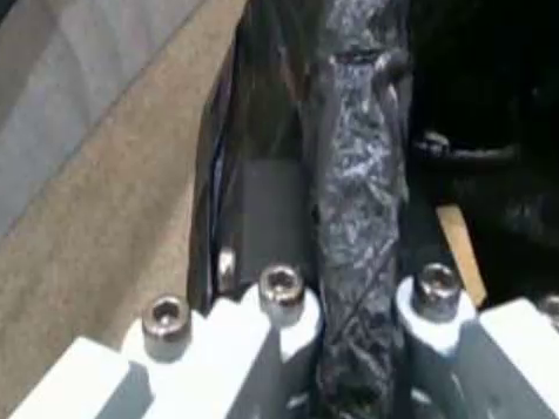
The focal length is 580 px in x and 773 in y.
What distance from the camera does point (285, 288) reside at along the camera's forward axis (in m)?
0.089

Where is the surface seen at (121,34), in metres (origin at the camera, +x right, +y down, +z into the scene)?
(-0.138, -0.115, 0.489)

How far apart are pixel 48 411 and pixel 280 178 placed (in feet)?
0.165

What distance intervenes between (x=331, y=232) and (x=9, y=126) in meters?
0.407

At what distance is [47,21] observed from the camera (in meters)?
0.417

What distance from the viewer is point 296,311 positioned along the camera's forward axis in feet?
0.288

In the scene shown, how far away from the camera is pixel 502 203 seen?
0.807 feet

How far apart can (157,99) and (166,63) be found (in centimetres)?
3.2

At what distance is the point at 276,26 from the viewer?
118mm

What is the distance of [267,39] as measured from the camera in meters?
0.123

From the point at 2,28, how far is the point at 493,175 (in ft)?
1.069

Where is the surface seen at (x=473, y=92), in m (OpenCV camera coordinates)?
(0.078, -0.035, 0.228)

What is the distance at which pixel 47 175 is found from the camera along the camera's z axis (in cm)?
49.3

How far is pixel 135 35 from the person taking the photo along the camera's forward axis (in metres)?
0.506

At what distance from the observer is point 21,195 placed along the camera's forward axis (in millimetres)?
476

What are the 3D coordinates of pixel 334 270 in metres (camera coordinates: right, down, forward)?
(0.008, 0.007, 0.089)
